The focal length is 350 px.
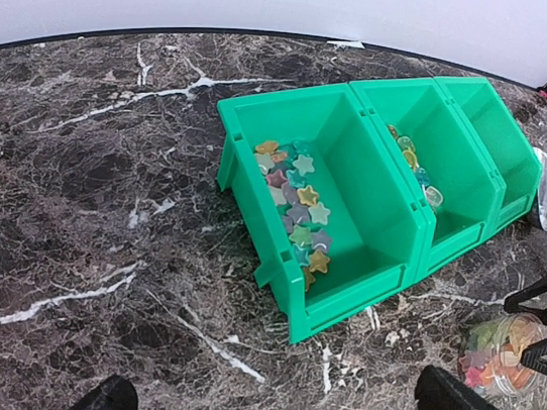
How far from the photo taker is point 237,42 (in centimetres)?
39.1

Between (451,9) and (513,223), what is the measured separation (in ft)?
1.09

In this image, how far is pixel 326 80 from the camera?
1.311 feet

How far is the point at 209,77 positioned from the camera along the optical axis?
35.7cm

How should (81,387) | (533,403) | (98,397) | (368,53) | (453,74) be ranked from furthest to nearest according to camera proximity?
1. (453,74)
2. (368,53)
3. (533,403)
4. (81,387)
5. (98,397)

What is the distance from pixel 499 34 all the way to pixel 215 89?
52.0 cm

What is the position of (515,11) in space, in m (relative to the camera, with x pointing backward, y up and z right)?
(-0.427, 0.331, 0.412)

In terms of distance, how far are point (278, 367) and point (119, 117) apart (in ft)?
0.89

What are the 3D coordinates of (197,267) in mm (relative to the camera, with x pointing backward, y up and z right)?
(-274, -50, -62)

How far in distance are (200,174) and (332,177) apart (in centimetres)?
12.7

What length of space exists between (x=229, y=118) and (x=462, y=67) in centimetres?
53.1

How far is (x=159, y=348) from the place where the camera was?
0.787 feet

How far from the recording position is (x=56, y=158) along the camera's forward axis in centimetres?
27.7

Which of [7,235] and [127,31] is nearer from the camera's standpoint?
[7,235]

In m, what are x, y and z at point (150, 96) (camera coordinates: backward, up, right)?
(-0.329, 0.112, -0.125)

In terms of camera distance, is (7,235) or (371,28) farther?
(371,28)

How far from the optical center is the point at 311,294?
0.28m

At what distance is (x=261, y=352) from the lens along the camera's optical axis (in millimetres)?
258

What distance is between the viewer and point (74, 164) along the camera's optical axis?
0.28m

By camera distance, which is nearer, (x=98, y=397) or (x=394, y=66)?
(x=98, y=397)

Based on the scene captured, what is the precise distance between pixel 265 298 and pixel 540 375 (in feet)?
1.23

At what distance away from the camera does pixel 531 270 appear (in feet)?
1.22

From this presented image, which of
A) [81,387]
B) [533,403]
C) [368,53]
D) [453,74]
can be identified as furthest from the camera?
[453,74]
